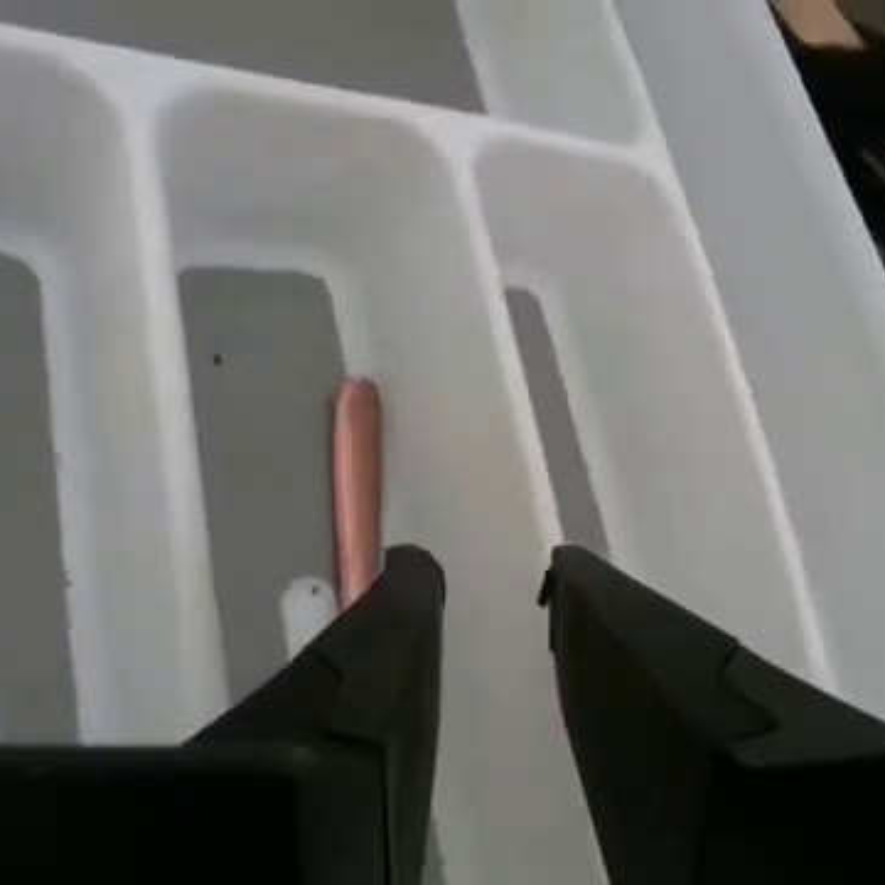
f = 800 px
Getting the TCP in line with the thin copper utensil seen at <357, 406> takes 2.3 cm left and 0.7 cm up.
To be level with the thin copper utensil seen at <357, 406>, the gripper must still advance 6.1 cm.
